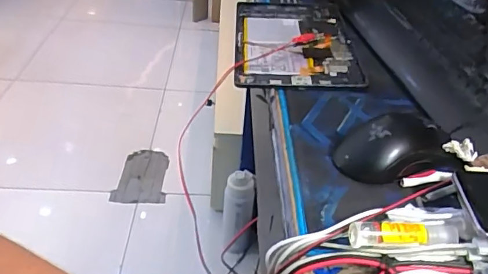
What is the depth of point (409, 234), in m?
0.36
